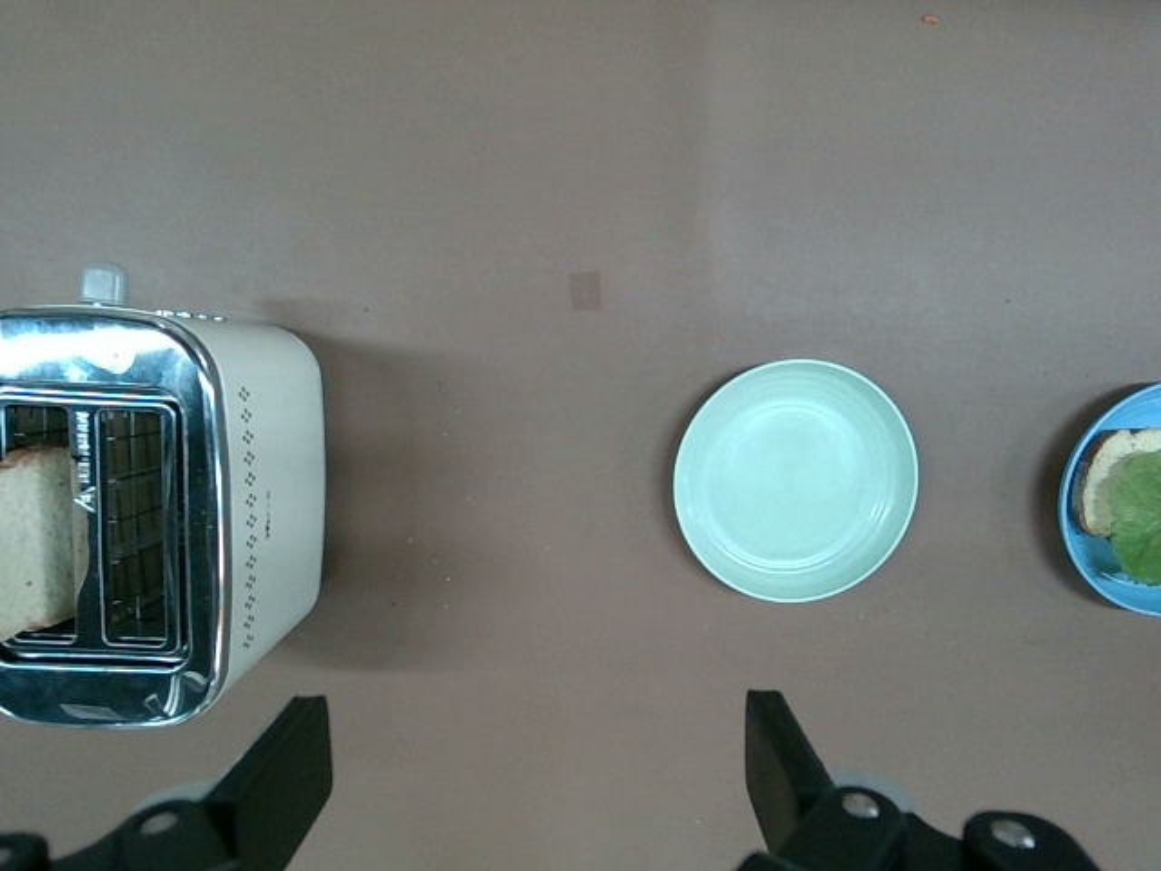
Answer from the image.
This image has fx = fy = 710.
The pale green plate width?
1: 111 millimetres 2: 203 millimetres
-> 2
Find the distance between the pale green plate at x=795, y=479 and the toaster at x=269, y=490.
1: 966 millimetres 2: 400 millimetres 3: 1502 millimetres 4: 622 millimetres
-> 2
